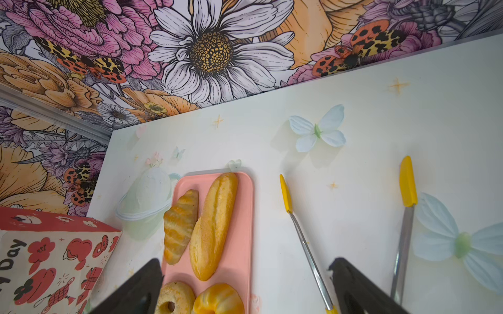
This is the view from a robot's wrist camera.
**In the photo, does the long loaf at pixel column 208, row 237 appear to the left of the hand? (Y/N)**
Y

**In the gripper frame, how far must I translate up or down so I'm aligned with the pink tray at pixel column 233, row 273 (centimeters)?**
23.4 cm down

**Need the left-right offset of the pink tray at pixel column 233, row 273 wrt the fingertips. Report lengths in centimeters.**
2.8 cm left

